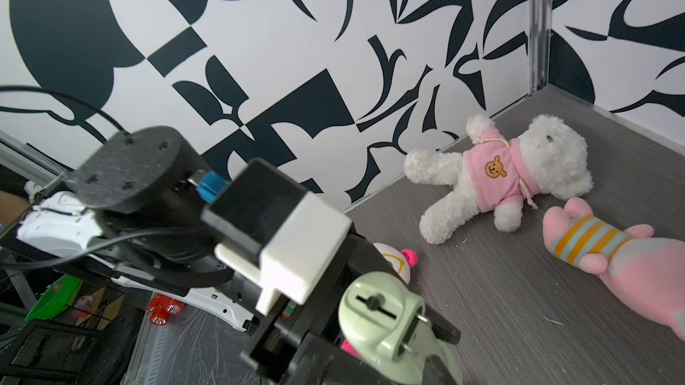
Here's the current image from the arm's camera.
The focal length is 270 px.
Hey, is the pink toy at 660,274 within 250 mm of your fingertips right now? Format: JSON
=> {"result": false}
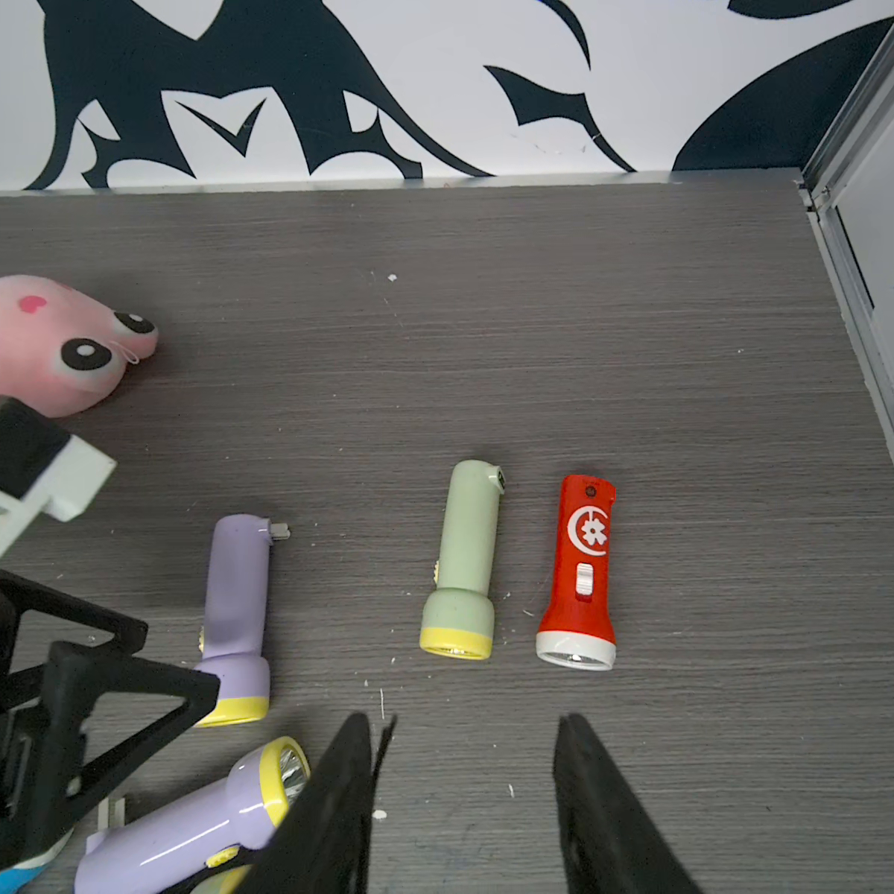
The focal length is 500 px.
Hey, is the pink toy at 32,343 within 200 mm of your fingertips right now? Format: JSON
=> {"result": false}
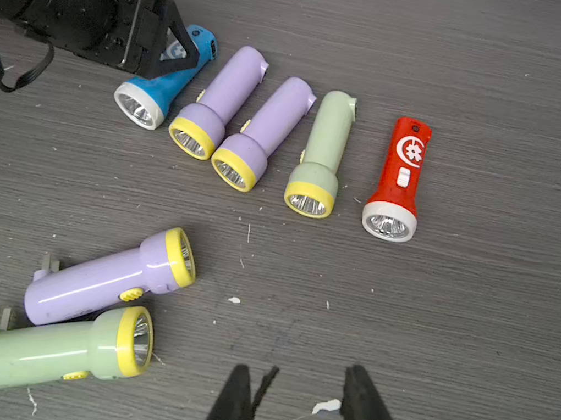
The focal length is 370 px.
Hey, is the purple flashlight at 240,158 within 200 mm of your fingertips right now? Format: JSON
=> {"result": false}
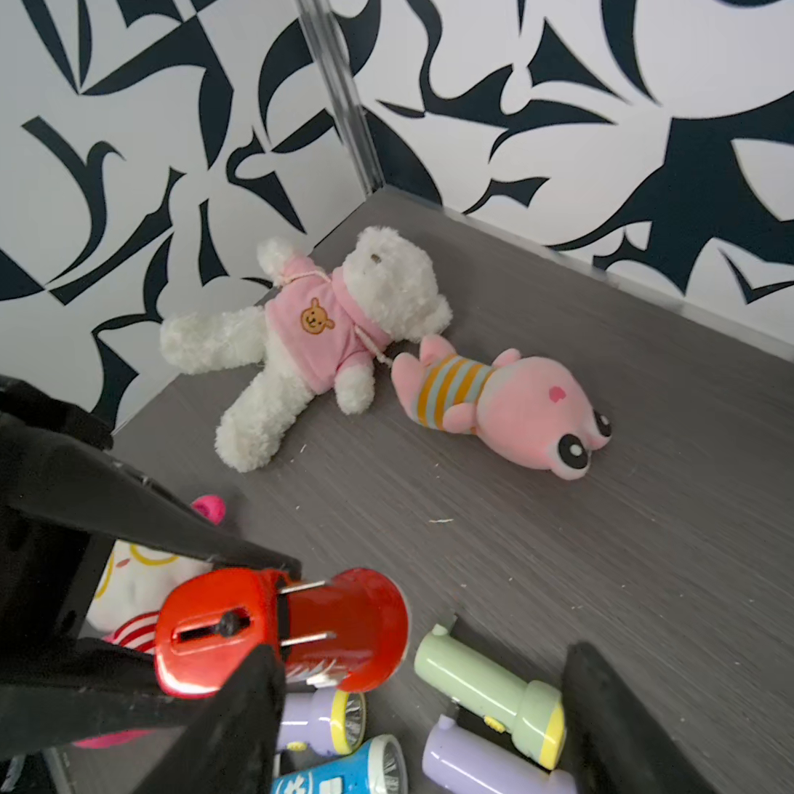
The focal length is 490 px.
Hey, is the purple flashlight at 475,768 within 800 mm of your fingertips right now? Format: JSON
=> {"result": true}
